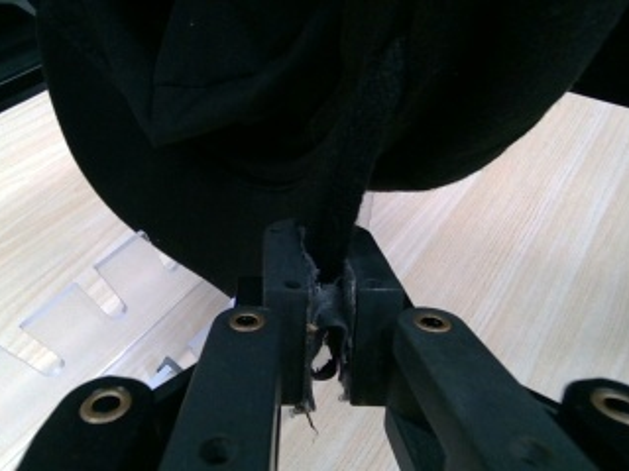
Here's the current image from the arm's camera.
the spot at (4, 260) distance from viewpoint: 27.9 cm
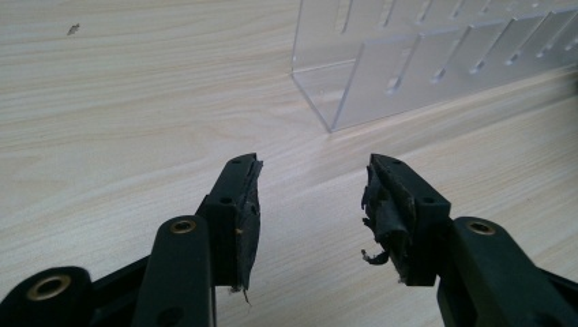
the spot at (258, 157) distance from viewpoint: 18.3 cm
